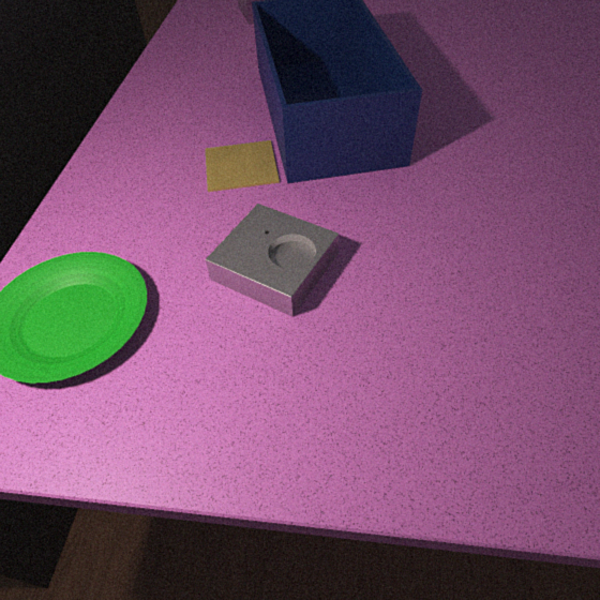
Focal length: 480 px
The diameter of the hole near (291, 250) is 2.0 inches.
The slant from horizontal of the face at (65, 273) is 23 deg.
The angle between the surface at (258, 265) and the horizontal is 0 deg.
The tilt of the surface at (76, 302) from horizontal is 0 deg.
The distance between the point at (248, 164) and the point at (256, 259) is 8.4 inches.
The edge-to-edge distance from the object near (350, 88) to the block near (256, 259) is 3.3 inches.
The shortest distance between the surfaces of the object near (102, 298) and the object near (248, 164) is 6.1 inches.
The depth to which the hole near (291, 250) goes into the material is 0.4 inches.
